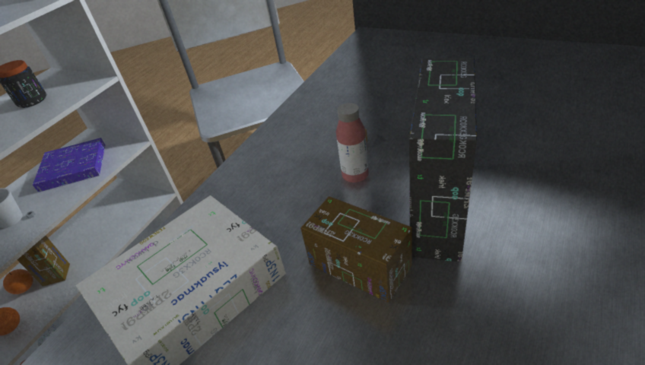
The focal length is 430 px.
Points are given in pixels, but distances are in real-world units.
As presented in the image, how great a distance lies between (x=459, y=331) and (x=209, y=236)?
0.316 m

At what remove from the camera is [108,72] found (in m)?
1.284

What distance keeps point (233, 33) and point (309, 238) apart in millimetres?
1383

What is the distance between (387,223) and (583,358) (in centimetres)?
23.4

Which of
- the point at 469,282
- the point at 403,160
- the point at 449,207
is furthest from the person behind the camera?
the point at 403,160

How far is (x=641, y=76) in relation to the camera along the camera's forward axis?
0.776 m

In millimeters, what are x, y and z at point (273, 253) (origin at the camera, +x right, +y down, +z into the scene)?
(-59, 86, 517)

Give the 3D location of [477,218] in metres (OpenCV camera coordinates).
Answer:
(0.209, 0.049, 0.578)

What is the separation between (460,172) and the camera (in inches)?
17.17

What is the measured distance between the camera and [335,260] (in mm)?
510

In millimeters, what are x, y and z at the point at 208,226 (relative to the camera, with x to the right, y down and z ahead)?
(-149, 58, 556)

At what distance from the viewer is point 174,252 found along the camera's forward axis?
20.89 inches

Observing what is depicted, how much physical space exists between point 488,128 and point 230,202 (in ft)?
1.461

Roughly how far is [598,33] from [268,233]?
2.593 feet

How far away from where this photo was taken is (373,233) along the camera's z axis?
0.488m

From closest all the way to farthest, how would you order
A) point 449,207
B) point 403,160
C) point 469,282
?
1. point 449,207
2. point 469,282
3. point 403,160

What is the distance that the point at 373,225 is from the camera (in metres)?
0.497

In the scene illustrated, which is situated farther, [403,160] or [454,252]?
[403,160]

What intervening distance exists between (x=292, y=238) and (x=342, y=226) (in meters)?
0.118

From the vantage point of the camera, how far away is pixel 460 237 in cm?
50.0

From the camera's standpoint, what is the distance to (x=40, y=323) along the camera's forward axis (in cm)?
123.2

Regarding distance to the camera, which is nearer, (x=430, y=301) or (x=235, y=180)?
(x=430, y=301)

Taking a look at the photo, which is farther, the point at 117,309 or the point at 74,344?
the point at 74,344
